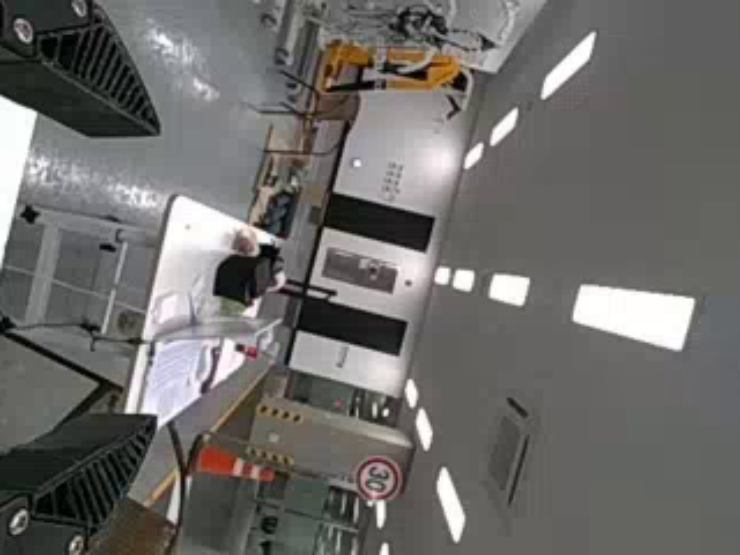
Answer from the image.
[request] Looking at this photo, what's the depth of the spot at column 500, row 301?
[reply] Roughly 536.4 centimeters.
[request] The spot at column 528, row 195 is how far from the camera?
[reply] Roughly 535.3 centimeters.
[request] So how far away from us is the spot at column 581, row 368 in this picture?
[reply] Roughly 337.9 centimeters.
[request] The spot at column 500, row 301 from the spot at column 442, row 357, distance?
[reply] Roughly 218.0 centimeters.
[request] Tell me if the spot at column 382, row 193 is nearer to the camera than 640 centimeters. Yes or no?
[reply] No.
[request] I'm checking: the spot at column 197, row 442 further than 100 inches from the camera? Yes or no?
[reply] Yes.
